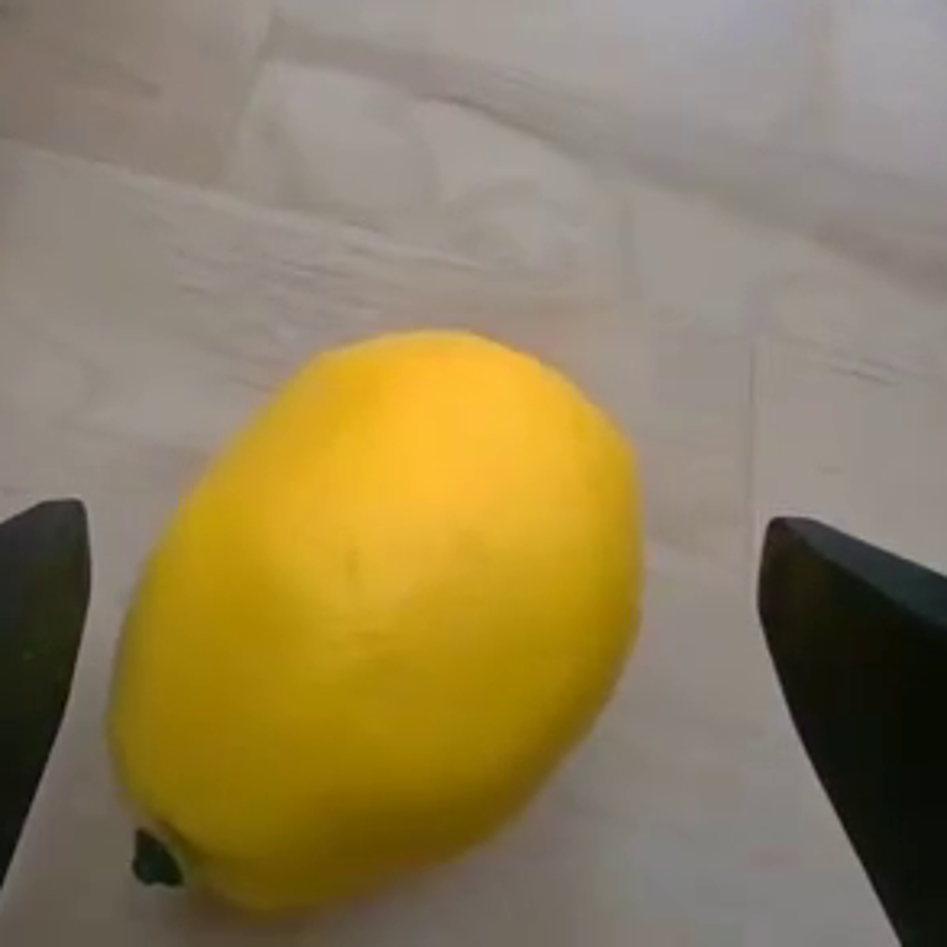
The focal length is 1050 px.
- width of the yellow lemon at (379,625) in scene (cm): 4.4
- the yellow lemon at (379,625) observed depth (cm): 9.4
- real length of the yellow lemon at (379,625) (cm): 6.3
